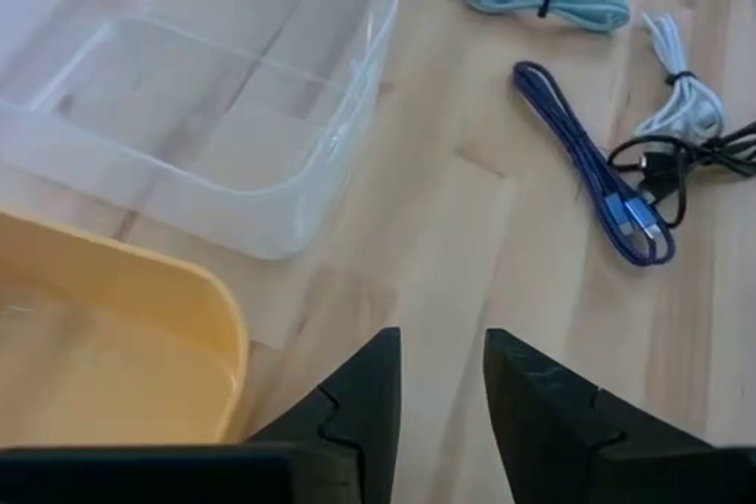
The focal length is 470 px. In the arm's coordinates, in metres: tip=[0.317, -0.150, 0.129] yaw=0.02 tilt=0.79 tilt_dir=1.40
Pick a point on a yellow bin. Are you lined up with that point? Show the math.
Yellow bin: at (92, 347)
Going straight down, the gripper lands at: (372, 416)
Offset right in the image ~ -0.134 m
Offset up in the image ~ 0.029 m
Image right, in the arm's axes = (cos(yaw), sin(yaw)) = (cos(0.02), sin(0.02)) = (1.000, 0.020)
Image up, in the arm's axes = (-sin(yaw), cos(yaw)) = (-0.020, 1.000)
Move = offset right * image right + offset up * image up = -0.134 * (1.000, 0.020) + 0.029 * (-0.020, 1.000) = (-0.135, 0.026) m
New position = tip + move = (0.317, -0.150) + (-0.135, 0.026) = (0.182, -0.124) m
Length of the move = sqrt((-0.135)**2 + 0.026**2) = 0.137 m
Lined up (within 0.02 m)? 0.137 >= 0.02, so no
